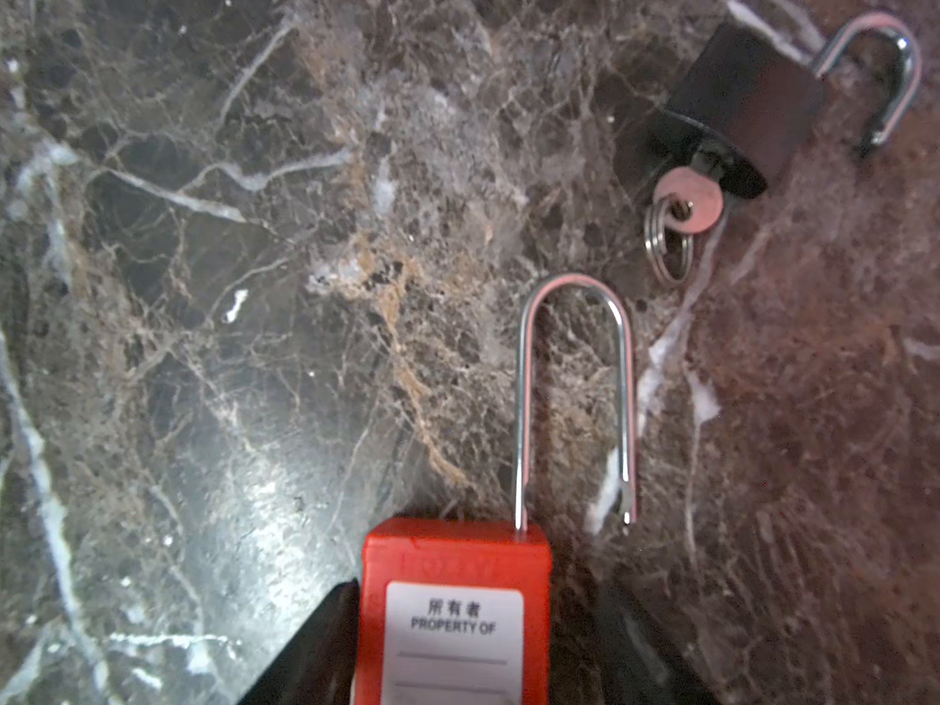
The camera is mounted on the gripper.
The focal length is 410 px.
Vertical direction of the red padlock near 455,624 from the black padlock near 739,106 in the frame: down
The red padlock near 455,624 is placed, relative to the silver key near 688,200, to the left in this shot.
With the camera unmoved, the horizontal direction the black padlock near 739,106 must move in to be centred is left.
